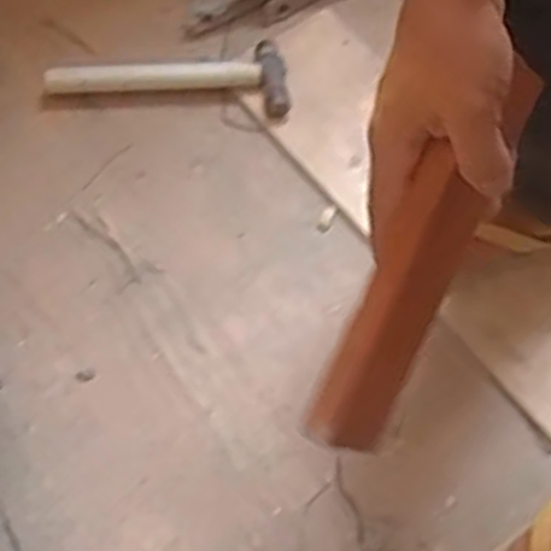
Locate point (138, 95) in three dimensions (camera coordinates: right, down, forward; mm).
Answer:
(-146, -191, 985)

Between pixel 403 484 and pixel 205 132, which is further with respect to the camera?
pixel 205 132

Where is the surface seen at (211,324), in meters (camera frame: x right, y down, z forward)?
(-0.061, 0.046, 0.885)

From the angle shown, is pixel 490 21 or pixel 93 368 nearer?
pixel 490 21

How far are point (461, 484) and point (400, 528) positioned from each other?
2.67 inches

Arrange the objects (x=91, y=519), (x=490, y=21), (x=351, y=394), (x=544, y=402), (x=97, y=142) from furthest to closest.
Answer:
1. (x=97, y=142)
2. (x=544, y=402)
3. (x=91, y=519)
4. (x=351, y=394)
5. (x=490, y=21)

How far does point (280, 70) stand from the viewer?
3.250ft

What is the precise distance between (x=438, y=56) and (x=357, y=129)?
524 millimetres

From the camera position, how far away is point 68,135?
3.165 feet

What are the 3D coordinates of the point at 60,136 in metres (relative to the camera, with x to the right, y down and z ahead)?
(-0.224, -0.144, 0.962)

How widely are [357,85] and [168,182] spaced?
0.234 metres

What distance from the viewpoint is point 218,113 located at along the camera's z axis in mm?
983

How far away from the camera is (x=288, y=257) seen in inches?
36.30

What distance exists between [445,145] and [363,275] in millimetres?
427

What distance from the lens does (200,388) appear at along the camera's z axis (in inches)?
33.59

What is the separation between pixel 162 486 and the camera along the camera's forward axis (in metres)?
0.808

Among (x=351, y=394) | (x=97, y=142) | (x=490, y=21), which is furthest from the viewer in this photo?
(x=97, y=142)

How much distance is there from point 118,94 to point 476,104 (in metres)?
0.582

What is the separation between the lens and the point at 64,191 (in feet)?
3.058

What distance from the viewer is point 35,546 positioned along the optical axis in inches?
30.44

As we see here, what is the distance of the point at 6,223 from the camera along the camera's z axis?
0.907m

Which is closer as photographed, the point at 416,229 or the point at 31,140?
the point at 416,229

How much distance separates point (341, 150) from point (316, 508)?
368mm
